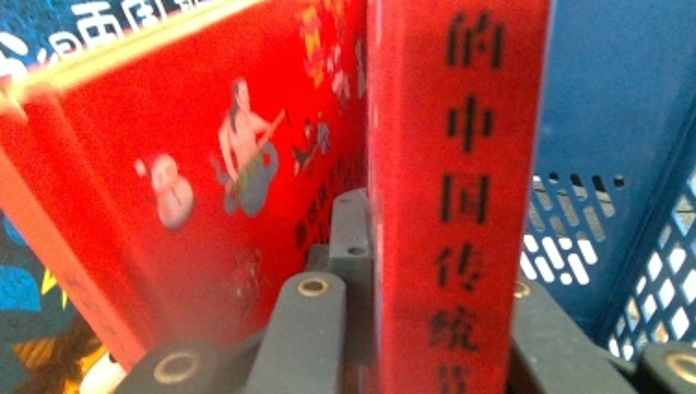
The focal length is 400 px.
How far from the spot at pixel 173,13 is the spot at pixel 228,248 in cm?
~13.3 cm
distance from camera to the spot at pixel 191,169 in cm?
Maybe 8.3 cm.
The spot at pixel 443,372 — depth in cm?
About 4.9 cm.
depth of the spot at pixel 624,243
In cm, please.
Roughly 23.3 cm from the viewpoint.
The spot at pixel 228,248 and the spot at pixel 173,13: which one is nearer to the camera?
The closer one is the spot at pixel 228,248.
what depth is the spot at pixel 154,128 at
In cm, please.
The spot at pixel 154,128 sits about 7.2 cm away.
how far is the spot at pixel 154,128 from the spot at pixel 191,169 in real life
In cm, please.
I get 1.3 cm.
